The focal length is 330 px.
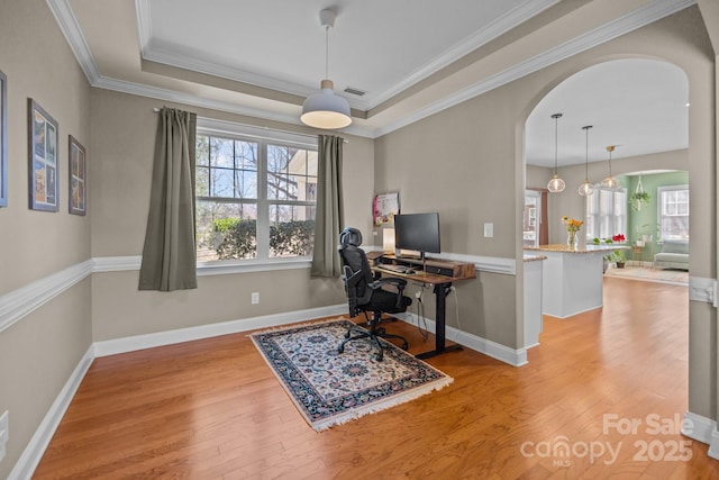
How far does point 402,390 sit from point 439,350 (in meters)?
0.85

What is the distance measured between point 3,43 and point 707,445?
13.0 feet

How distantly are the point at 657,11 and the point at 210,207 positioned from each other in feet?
12.9

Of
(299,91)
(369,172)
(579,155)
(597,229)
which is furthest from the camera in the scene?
(597,229)

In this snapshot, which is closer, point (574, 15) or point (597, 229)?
point (574, 15)

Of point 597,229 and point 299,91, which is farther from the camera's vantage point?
point 597,229

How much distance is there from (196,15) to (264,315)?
115 inches

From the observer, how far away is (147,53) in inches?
111

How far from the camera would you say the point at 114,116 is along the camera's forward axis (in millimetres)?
3057

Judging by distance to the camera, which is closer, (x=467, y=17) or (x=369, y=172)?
(x=467, y=17)

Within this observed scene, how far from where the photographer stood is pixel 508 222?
2.95 m

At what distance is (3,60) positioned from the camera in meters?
1.40

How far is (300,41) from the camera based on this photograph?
270 cm

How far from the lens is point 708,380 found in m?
1.86

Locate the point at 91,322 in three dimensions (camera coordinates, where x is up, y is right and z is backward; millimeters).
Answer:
(-743, -2426, -2998)

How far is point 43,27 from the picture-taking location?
182 cm

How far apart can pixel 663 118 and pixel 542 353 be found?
4029mm

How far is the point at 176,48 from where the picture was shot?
2834mm

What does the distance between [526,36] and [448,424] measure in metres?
2.67

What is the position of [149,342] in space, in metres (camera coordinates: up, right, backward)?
(-1.00, -2.06, -3.25)

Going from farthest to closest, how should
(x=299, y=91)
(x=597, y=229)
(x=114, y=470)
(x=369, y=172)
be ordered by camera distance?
(x=597, y=229), (x=369, y=172), (x=299, y=91), (x=114, y=470)

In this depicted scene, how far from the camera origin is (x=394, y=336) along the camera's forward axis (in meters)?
3.26

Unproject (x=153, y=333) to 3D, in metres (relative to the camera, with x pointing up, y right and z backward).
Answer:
(-0.92, -2.04, -3.27)
